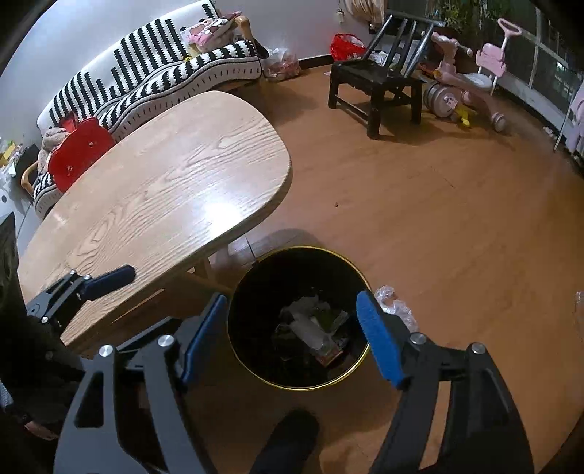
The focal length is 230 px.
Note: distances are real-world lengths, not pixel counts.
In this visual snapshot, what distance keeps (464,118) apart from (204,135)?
144.4 cm

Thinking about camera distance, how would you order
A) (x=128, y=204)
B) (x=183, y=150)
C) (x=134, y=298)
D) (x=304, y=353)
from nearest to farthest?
1. (x=134, y=298)
2. (x=128, y=204)
3. (x=183, y=150)
4. (x=304, y=353)

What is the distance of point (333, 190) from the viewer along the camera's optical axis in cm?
78.5

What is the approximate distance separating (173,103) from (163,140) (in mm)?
733

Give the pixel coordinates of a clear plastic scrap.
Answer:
[396,305]

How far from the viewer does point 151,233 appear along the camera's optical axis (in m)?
0.224

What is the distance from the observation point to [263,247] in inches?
27.85

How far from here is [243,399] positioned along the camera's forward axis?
1.570 ft

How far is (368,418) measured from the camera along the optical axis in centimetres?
40.2

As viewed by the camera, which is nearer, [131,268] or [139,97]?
[131,268]

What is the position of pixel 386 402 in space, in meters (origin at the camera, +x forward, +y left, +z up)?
(0.415, -0.235, -0.414)

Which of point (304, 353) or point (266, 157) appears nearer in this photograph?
point (266, 157)

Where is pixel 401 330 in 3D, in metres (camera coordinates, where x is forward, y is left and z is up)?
(0.084, -0.047, -0.040)

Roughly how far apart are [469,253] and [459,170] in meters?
0.423

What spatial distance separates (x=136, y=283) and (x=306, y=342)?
38.7cm

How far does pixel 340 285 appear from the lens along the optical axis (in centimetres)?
44.5

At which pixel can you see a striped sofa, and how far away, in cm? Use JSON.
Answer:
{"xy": [153, 73], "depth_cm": 93.3}

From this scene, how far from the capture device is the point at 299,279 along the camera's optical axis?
51.3 centimetres

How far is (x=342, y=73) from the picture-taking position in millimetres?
898
